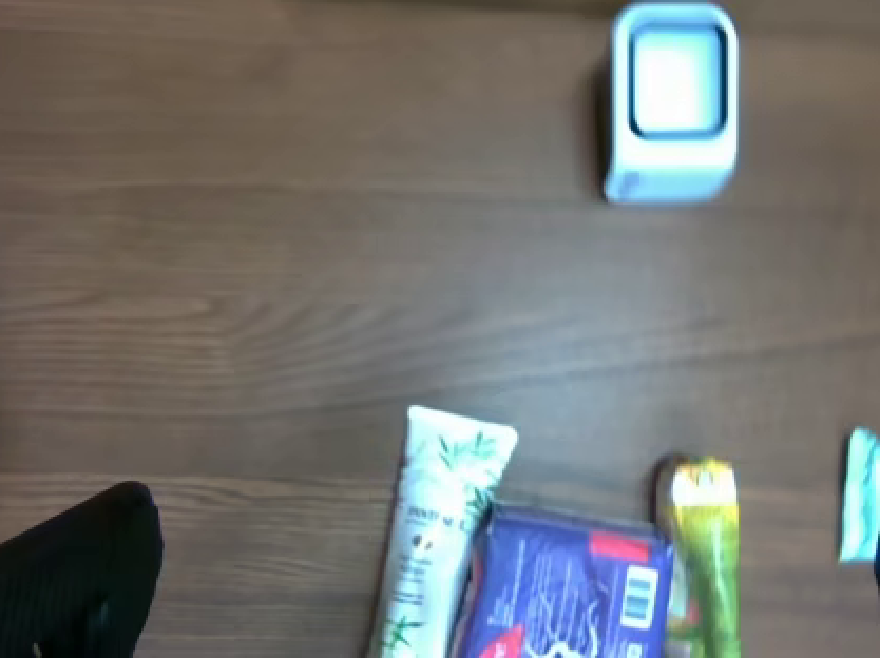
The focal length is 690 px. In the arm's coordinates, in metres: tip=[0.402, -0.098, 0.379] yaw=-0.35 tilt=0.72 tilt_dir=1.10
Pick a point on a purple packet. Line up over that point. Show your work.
Purple packet: at (568, 593)
Where the gripper would land: (444, 469)
Gap right in the image ≈ 0.075 m
Gap up in the image ≈ -0.071 m
Image right, in the arm's axes = (cos(yaw), sin(yaw)) = (cos(-0.35), sin(-0.35)) = (0.939, -0.343)
Image up, in the arm's axes = (-sin(yaw), cos(yaw)) = (0.343, 0.939)
Move = gap right × image right + gap up × image up = 0.075 × (0.939, -0.343) + (-0.071) × (0.343, 0.939) = (0.046, -0.092) m
Target = tip + move = (0.402, -0.098) + (0.046, -0.092) = (0.448, -0.190) m
Distance to move = √(0.046² + (-0.092)²) = 0.103 m
Lined up before moving (within 0.02 m)? 0.103 ≥ 0.02, so no
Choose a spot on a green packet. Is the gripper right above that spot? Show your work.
Green packet: at (695, 490)
Where the gripper would land: (444, 469)
Gap right in the image ≈ 0.157 m
Gap up in the image ≈ -0.011 m
Image right, in the arm's axes = (cos(yaw), sin(yaw)) = (cos(-0.35), sin(-0.35)) = (0.939, -0.343)
Image up, in the arm's axes = (-sin(yaw), cos(yaw)) = (0.343, 0.939)
Move = gap right × image right + gap up × image up = 0.157 × (0.939, -0.343) + (-0.011) × (0.343, 0.939) = (0.144, -0.064) m
Target = tip + move = (0.402, -0.098) + (0.144, -0.064) = (0.546, -0.162) m
Distance to move = √(0.144² + (-0.064)²) = 0.158 m
Lined up (within 0.02 m)? 0.158 ≥ 0.02, so no
